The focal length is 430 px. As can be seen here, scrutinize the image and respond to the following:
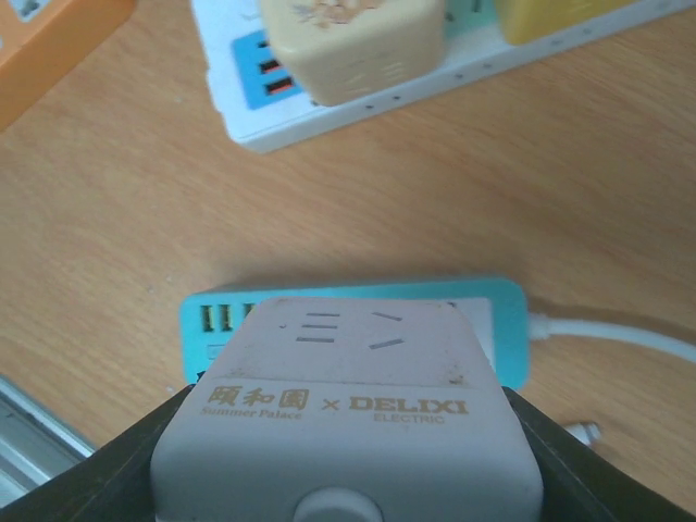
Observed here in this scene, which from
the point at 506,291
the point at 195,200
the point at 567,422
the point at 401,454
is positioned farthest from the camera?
the point at 195,200

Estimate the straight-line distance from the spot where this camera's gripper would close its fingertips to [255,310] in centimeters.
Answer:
3.5

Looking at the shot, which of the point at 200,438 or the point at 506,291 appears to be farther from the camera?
the point at 506,291

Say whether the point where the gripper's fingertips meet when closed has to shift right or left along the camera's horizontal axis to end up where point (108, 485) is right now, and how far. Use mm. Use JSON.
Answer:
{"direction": "left", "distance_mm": 31}

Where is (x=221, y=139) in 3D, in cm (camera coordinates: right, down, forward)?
(-6.6, -6.4, 23.0)

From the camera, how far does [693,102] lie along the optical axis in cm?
18.9

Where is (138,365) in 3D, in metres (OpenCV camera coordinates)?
(-0.119, 0.062, 0.244)

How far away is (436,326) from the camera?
103mm

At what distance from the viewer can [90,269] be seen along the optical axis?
247 mm

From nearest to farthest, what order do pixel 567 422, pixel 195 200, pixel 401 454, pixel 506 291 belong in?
1. pixel 401 454
2. pixel 506 291
3. pixel 567 422
4. pixel 195 200

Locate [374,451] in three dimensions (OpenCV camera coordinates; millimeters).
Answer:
(4, 29, 63)

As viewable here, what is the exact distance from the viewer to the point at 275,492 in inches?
2.45

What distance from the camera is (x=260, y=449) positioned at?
0.208 feet

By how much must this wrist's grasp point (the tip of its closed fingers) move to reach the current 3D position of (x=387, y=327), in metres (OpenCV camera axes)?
(0.010, -0.017, 0.007)

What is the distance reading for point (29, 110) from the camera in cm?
25.0

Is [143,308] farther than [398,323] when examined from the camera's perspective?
Yes

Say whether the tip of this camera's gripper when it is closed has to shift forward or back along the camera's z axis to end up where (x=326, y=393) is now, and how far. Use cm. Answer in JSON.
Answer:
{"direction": "back", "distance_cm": 2.0}

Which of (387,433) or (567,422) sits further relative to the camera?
(567,422)

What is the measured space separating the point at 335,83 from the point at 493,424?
5.13 inches

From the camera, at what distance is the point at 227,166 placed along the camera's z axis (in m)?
0.230

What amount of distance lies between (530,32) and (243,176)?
14.8 centimetres

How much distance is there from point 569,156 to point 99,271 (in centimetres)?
25.8

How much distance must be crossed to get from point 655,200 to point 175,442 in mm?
218

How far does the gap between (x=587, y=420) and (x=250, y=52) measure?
0.765ft

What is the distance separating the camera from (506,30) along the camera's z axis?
167 millimetres

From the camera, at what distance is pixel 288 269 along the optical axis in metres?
0.226

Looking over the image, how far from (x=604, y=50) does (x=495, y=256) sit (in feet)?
0.347
